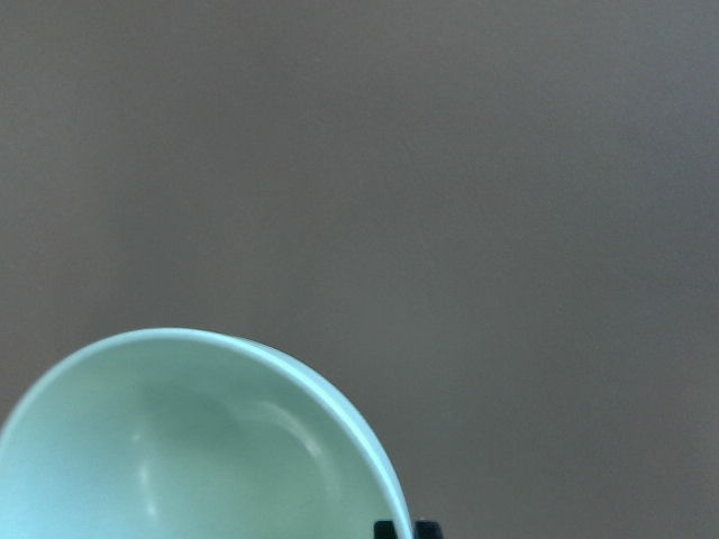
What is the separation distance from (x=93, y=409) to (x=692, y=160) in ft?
0.76

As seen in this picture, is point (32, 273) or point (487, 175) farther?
point (32, 273)

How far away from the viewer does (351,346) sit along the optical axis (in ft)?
0.72

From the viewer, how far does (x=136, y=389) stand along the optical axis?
0.633ft

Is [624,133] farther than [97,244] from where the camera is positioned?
No

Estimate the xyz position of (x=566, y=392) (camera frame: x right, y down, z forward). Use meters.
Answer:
(0.077, 0.047, 0.194)

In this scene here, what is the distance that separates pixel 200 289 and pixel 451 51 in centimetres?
14.5

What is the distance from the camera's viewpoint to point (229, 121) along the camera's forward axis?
22.5 centimetres

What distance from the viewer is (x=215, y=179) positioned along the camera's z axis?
22.8 centimetres

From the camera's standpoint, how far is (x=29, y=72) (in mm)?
253

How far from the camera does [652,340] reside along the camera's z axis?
0.609 ft

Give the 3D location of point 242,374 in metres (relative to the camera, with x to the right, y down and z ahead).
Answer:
(-0.046, 0.041, 0.199)

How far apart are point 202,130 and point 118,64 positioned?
0.06 meters

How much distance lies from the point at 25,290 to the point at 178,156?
10.7 centimetres

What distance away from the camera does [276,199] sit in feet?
0.72

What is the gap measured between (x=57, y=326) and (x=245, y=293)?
0.329 ft

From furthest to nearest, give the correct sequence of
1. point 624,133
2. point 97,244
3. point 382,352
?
point 97,244 → point 382,352 → point 624,133

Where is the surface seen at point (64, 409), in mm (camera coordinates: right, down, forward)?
(-108, 51, 188)

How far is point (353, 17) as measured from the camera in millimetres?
211

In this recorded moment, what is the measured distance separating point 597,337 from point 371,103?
125mm

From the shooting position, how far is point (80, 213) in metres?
0.25

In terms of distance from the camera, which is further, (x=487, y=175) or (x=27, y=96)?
(x=27, y=96)

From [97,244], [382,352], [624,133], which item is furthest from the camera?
[97,244]
